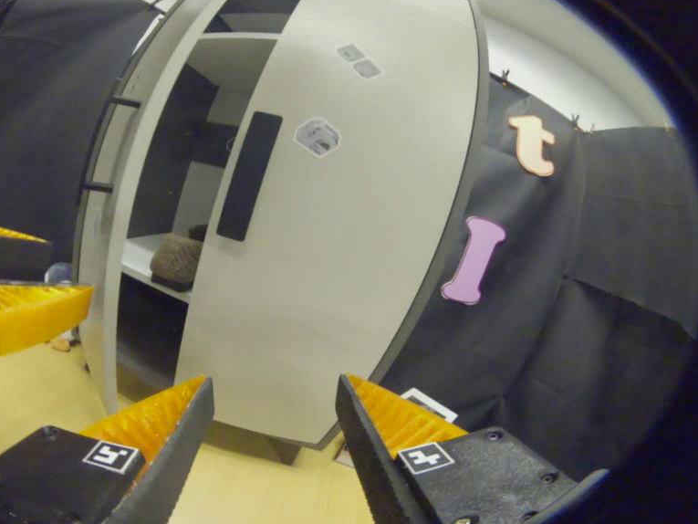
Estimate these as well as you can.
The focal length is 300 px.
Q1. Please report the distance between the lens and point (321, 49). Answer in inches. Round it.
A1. 8 in

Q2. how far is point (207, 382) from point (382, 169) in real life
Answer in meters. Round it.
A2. 0.23 m

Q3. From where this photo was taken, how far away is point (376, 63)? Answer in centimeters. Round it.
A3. 22 cm

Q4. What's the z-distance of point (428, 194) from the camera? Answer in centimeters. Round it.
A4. 26 cm

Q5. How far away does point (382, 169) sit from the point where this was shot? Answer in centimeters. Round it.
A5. 25 cm

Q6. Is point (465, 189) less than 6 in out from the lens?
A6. No

